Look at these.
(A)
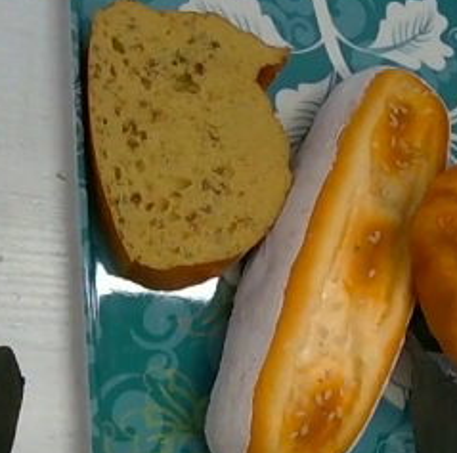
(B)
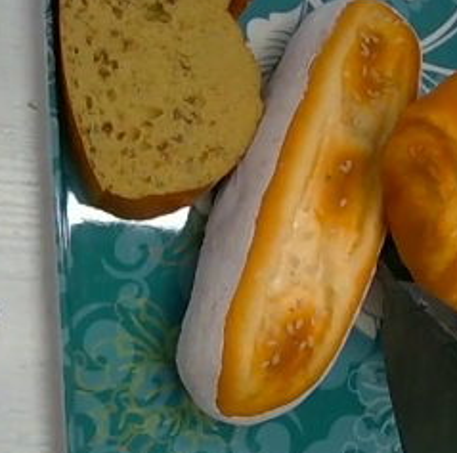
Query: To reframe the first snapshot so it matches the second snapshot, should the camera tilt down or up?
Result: down
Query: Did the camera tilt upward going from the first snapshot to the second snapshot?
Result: no
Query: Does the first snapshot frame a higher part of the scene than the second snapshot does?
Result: yes
